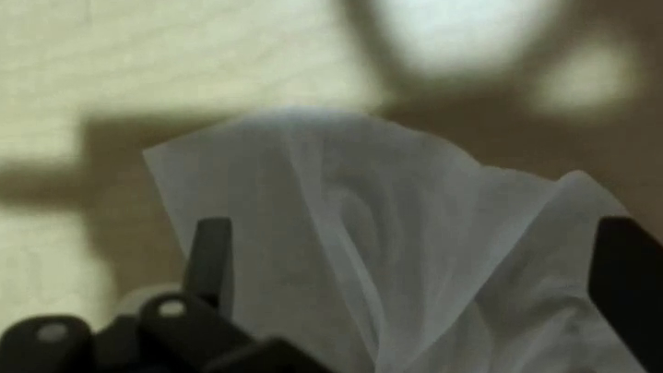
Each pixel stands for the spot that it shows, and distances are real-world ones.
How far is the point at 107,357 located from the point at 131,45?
0.10 metres

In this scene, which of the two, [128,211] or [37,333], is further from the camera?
[128,211]

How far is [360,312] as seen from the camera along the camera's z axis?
197 mm

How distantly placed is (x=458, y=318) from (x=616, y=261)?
2.17 inches

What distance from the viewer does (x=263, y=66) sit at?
0.598 feet

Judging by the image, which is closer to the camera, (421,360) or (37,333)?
(37,333)

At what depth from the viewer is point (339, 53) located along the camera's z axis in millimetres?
181

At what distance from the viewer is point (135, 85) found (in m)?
0.18

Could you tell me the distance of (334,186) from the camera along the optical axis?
18.9 cm

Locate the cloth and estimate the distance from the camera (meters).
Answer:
(397, 245), 0.192 meters

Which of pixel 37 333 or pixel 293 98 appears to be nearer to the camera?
pixel 37 333

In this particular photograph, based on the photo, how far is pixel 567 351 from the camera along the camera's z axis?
0.654ft

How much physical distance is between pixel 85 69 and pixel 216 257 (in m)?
0.08

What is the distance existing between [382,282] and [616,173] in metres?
0.07

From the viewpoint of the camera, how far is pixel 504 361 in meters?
0.20

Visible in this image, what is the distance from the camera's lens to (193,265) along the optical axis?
0.13 metres

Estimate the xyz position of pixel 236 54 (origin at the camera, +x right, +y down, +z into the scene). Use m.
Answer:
(-0.026, -0.036, 0.182)

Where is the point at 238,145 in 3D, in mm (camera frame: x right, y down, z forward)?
(-26, -11, 187)
